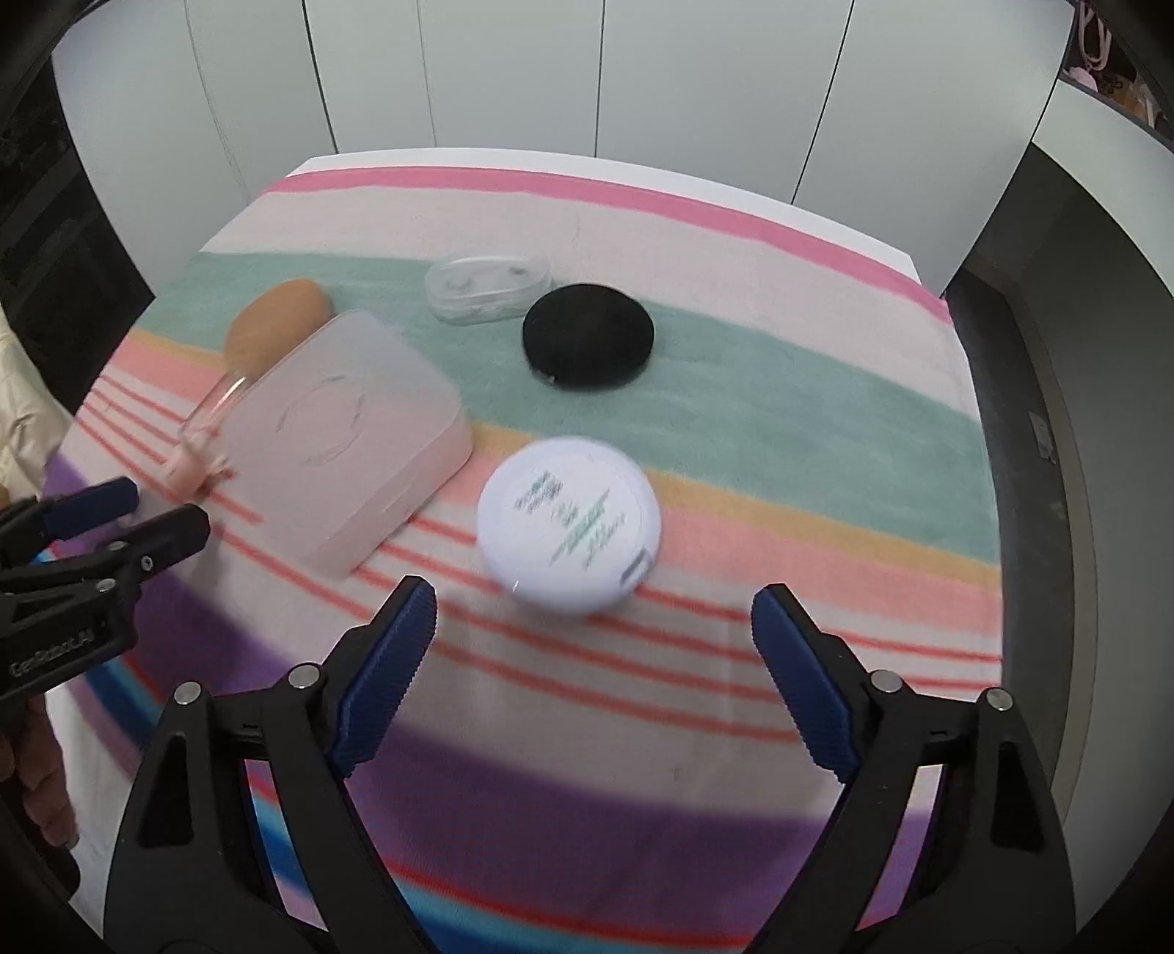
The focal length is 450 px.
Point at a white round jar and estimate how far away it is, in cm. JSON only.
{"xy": [573, 521], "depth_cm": 13.2}
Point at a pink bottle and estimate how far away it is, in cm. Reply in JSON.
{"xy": [201, 433], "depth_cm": 15.2}
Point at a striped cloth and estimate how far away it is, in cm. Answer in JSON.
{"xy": [771, 440], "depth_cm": 16.8}
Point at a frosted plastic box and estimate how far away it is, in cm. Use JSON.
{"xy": [345, 433], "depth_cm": 13.4}
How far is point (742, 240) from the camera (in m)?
0.232
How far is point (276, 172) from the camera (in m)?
0.882
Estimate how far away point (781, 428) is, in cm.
17.1
